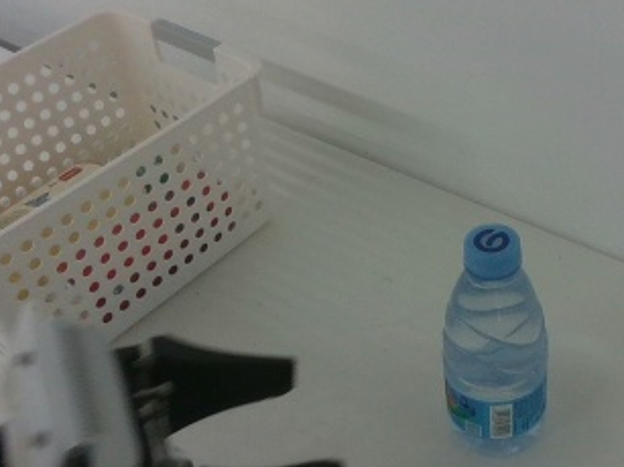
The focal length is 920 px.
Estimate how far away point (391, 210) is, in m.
0.783
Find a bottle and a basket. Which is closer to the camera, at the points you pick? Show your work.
Bottle: pixel (494, 334), depth ≈ 51.9 cm
Basket: pixel (88, 100), depth ≈ 77.5 cm
Compare the depths: 51.9 < 77.5
Answer: bottle
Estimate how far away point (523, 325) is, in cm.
52.0
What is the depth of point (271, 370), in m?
0.481
